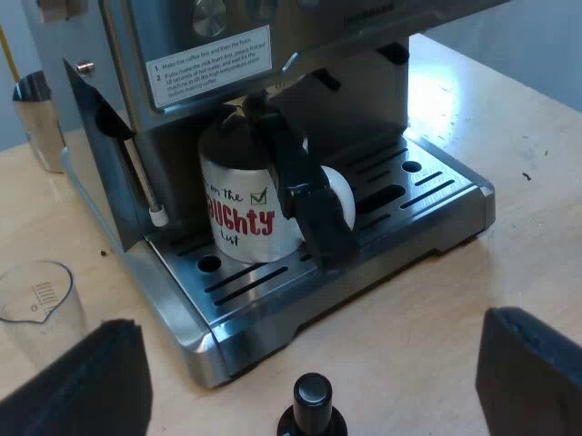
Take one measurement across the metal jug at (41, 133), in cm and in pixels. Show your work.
Actual span ≈ 10.6 cm
Opposite edges: (26, 77), (52, 173)
Span in the image = √((52 - 26)² + (173 - 77)²) = 99 px
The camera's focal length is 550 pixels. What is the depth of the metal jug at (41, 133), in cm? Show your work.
Depth = focal length × actual span / span in the image = 550 × 10.6 / 99 = 58.9 cm
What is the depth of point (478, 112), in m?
0.706
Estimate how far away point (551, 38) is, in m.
1.264
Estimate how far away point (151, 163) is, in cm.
41.3
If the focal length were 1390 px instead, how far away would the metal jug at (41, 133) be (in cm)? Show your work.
Depth = focal length × actual span / span in the image = 1390 × 10.6 / 99 = 148.8 cm
